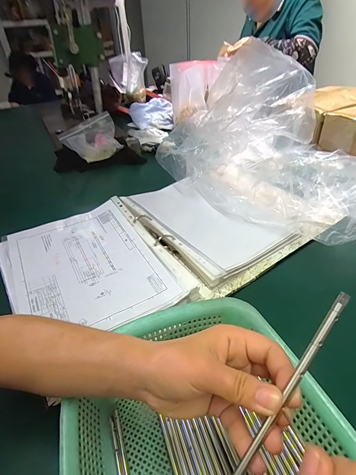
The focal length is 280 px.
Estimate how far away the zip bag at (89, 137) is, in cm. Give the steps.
Endpoints: (62, 144), (112, 120)
Actual size ≈ 16.0 cm
Size in pixels = √((112 − 62)² + (144 − 120)²) = 55 px
Depth = focal length × actual size ÷ size in pixels = 280 × 16.0 ÷ 55 = 81.5 cm
